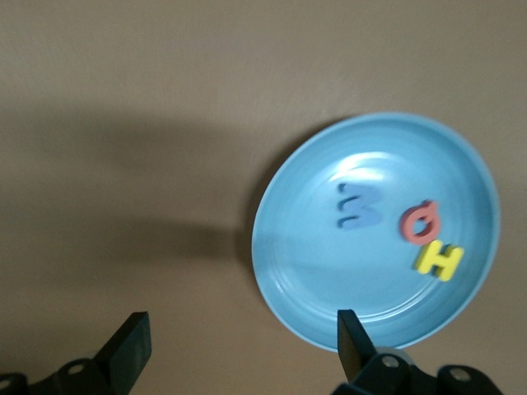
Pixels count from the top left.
Question: Should the TCP slide left or right to align with the blue plate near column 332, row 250? Tell me briefly.
Answer: That's right.

Question: Relative to the claw's center line in the wrist camera, how far up or down is the blue plate? Tell me briefly.
Answer: You need 0.5 centimeters up.

Question: Project the fingertip-to-blue plate vector onto the approach axis: how long is it? Tell me briefly.
Answer: Looks like 10.1 centimeters.

